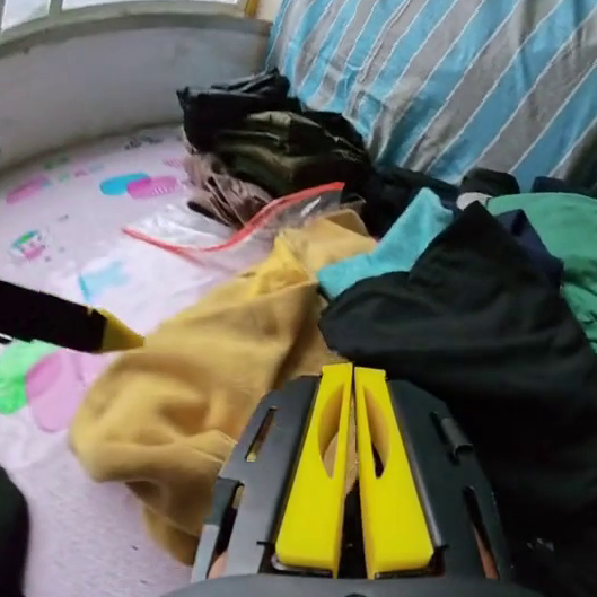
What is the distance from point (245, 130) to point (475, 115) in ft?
1.824

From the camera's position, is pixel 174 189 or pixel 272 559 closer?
pixel 272 559

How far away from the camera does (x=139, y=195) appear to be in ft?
2.480

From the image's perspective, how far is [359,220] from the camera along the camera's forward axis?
68.6 cm

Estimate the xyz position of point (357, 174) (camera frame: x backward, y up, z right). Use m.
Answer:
(-0.806, 0.330, 0.143)

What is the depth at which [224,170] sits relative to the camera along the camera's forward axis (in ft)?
2.526

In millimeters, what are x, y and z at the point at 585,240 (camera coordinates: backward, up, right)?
(-349, 111, 417)

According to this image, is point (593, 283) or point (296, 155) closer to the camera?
point (593, 283)

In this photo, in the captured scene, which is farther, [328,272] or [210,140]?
[210,140]

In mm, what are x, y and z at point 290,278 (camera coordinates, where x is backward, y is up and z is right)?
(-477, 31, -12)

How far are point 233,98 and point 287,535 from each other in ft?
2.921

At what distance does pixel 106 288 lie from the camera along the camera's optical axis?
1.663 ft

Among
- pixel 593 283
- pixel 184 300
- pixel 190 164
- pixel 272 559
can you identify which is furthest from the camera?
pixel 190 164

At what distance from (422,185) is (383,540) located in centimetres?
82.1

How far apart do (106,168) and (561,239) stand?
1143 mm

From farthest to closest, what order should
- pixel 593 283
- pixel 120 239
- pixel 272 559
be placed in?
pixel 120 239 > pixel 593 283 > pixel 272 559

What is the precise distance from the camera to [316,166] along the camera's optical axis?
2.365 feet

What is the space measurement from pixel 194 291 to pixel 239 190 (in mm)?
280

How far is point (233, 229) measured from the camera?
2.251 feet

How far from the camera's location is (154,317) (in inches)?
18.68

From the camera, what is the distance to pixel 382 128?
0.829 metres

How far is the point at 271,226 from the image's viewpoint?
0.637 m

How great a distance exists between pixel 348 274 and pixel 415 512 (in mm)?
413
